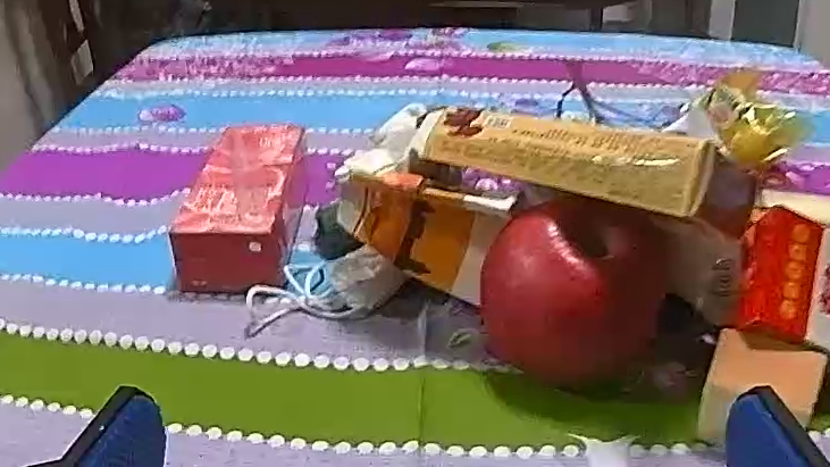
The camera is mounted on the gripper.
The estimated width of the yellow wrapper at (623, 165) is 2.8 centimetres.
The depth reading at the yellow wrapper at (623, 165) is 25.1 centimetres.
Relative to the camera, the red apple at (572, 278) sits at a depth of 26.5 centimetres.
